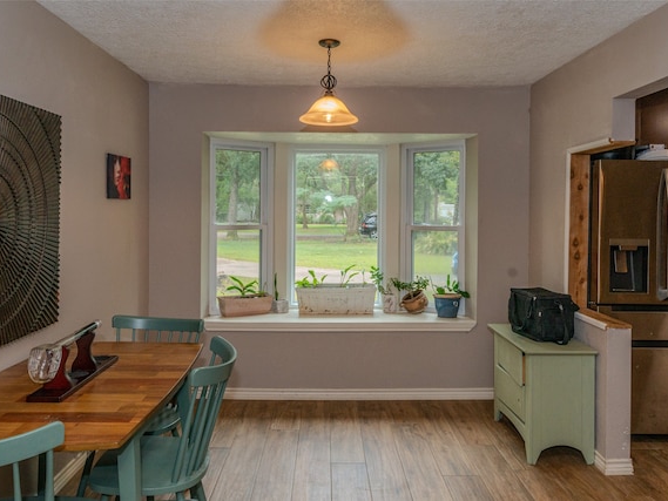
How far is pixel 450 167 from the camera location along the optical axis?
15.7 feet

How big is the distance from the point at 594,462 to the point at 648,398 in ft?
1.93

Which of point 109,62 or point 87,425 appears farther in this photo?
point 109,62

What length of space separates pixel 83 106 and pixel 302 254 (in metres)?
2.27

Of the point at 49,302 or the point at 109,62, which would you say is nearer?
the point at 49,302

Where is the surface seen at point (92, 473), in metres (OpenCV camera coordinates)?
(-0.89, 0.82, 2.15)

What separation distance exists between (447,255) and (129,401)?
130 inches

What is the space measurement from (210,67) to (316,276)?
1.95 m

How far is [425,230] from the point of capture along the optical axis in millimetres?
4863

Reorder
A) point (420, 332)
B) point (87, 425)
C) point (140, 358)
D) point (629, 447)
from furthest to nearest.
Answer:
point (420, 332) → point (629, 447) → point (140, 358) → point (87, 425)

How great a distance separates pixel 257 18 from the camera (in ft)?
9.58

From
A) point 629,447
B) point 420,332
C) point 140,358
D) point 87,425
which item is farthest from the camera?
point 420,332

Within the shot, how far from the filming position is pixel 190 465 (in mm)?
2156

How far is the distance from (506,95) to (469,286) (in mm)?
1510

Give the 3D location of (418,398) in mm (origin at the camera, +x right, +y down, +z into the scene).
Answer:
(658, 1150, 4479)

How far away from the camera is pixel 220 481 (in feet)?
10.1

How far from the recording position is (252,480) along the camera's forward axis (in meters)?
3.10

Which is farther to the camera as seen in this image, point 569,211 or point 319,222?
point 319,222

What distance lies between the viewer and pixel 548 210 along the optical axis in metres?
3.98

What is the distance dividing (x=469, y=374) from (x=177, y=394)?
2.55 meters

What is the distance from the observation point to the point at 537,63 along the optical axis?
146 inches

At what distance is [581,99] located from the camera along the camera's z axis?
3.51m

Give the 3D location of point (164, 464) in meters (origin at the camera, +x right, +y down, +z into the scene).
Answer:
(-0.65, 0.82, 2.23)
